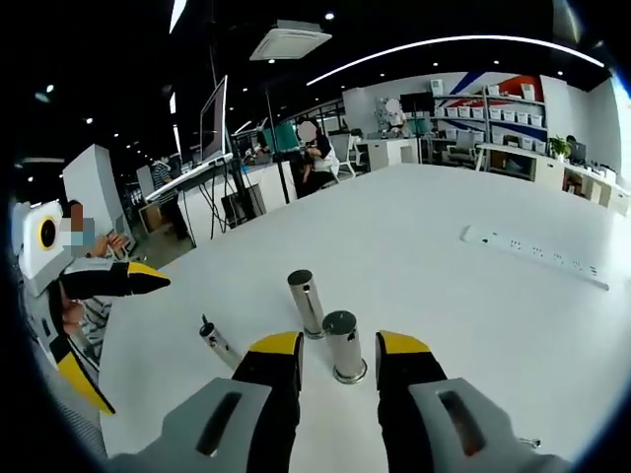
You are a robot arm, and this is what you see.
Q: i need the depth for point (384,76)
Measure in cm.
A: Approximately 417cm.
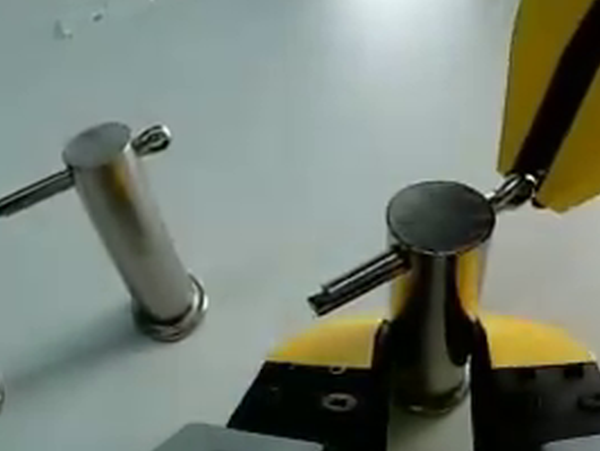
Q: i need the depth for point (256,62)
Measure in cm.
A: Approximately 28cm.
